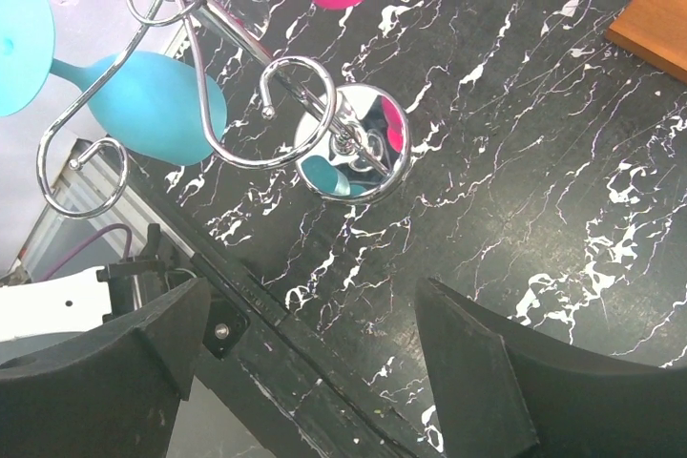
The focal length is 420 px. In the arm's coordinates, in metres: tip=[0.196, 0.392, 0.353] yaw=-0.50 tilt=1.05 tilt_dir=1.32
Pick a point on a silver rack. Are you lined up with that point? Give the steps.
Silver rack: at (387, 167)
Spot straight below the gripper: (423, 283)
Error right in the picture ≈ -0.032 m
Error up in the picture ≈ 0.129 m
Picture right, in the arm's axes = (cos(yaw), sin(yaw)) = (cos(-0.50), sin(-0.50)) = (0.878, -0.479)
Picture up, in the arm's axes = (-sin(yaw), cos(yaw)) = (0.479, 0.878)
Move = error right × picture right + error up × picture up = -0.032 × (0.878, -0.479) + 0.129 × (0.479, 0.878) = (0.034, 0.129) m
New position = tip + move = (0.196, 0.392) + (0.034, 0.129) = (0.230, 0.521) m
Length of the move = √(0.034² + 0.129²) = 0.133 m
Lined up (within 0.02 m)? 0.133 ≥ 0.02, so no
